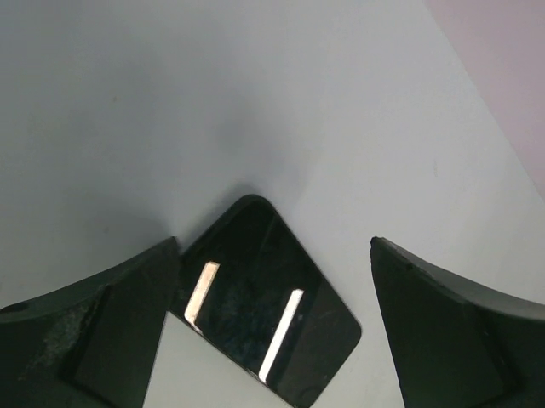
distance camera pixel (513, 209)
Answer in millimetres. Depth: 371mm.
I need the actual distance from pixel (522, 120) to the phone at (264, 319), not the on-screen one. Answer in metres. 0.274m
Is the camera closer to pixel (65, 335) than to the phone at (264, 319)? yes
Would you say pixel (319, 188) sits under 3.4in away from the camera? no
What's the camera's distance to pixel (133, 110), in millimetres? Depth: 126mm.
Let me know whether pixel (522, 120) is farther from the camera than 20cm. yes
